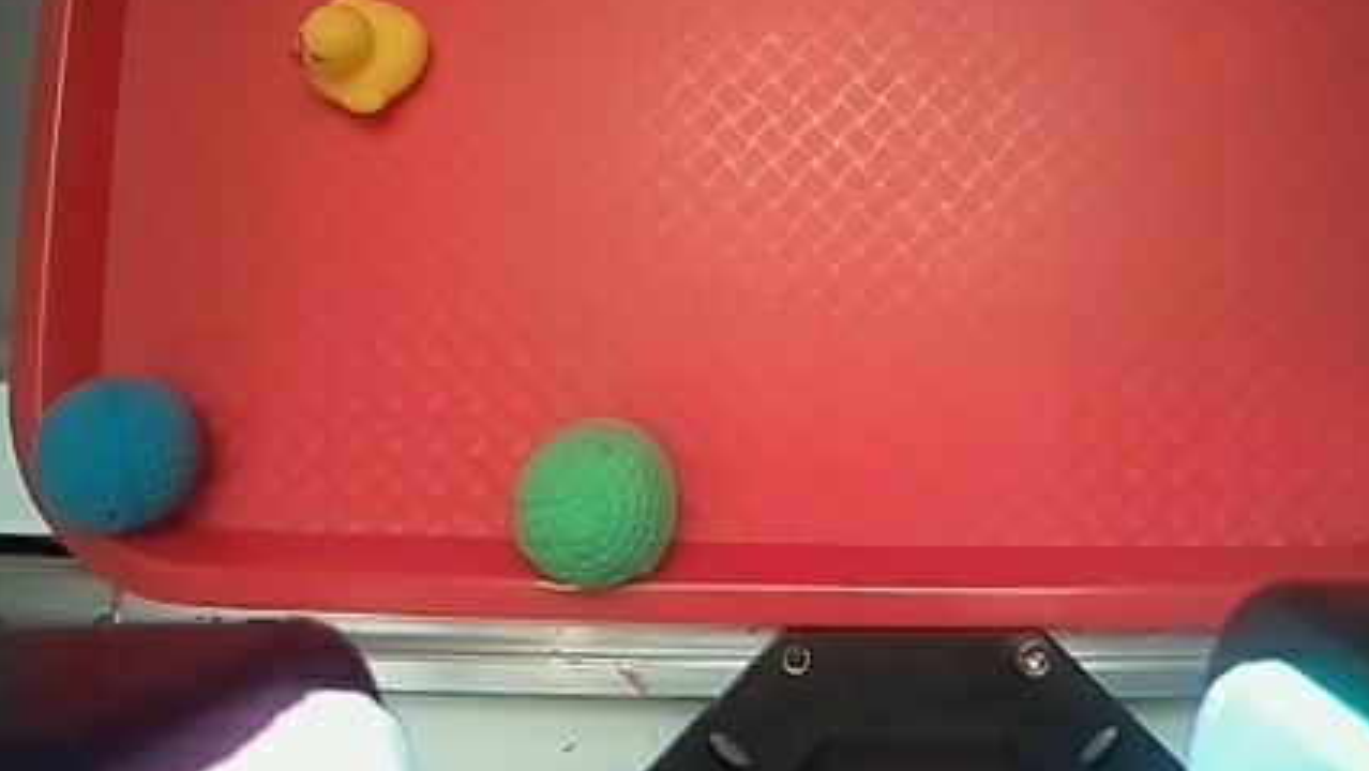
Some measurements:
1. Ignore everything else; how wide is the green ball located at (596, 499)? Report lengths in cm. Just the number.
3.8
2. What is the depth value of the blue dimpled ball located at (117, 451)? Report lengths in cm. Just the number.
26.1
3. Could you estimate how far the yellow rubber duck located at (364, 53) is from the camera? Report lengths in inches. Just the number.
11.2
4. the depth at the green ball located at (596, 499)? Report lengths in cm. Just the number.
25.0
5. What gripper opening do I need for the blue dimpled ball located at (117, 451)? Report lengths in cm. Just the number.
4.0
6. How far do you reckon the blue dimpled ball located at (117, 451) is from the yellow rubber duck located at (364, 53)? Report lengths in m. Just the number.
0.121
